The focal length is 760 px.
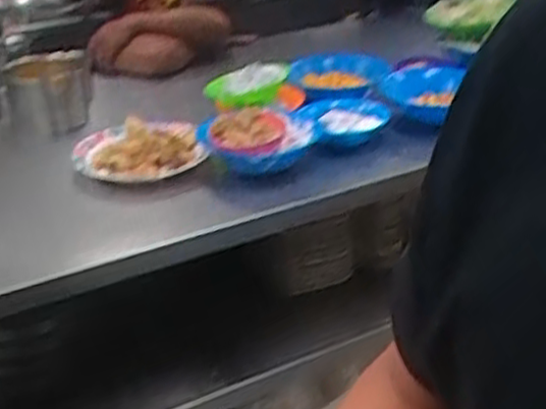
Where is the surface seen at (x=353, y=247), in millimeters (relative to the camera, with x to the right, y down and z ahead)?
(161, 86, 1510)

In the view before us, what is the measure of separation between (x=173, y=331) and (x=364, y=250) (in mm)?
411

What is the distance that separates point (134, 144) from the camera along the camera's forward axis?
1.290m

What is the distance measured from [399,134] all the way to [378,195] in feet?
0.383

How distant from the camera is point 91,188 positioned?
1.218 metres

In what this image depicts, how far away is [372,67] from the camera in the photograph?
62.66 inches

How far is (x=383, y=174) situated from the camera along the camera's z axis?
134.3 centimetres

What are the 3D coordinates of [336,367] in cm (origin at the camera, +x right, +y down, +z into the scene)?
(13.3, 34.1, 158.5)

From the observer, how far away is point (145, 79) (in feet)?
5.776

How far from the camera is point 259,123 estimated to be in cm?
125.7

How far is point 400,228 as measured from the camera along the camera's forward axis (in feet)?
5.139

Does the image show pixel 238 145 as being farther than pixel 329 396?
No

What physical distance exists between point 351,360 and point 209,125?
0.658m

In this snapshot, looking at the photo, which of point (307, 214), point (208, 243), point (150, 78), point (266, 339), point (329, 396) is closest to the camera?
point (208, 243)

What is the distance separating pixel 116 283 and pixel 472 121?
2.765 feet

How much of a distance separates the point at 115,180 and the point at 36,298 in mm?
285

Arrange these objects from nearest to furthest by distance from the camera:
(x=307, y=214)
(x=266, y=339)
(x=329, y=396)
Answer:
1. (x=307, y=214)
2. (x=266, y=339)
3. (x=329, y=396)

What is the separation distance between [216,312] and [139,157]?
386 mm

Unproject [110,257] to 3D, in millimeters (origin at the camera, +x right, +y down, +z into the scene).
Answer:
(-230, 76, 1068)

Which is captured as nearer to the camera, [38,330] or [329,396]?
[38,330]

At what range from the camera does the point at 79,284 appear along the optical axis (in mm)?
1045

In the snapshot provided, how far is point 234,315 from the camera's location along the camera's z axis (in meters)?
1.498

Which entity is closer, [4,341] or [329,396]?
[4,341]
